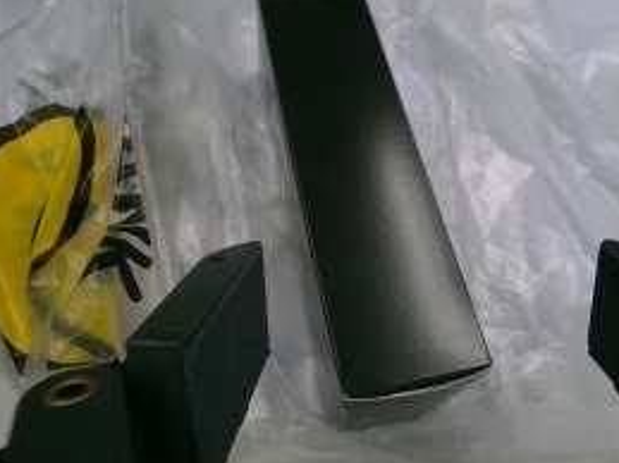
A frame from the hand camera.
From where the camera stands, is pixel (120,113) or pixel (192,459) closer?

It's pixel (192,459).

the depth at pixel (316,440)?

I'd say 18 cm.

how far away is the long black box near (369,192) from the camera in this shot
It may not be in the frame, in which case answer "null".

It's about 18 cm away.

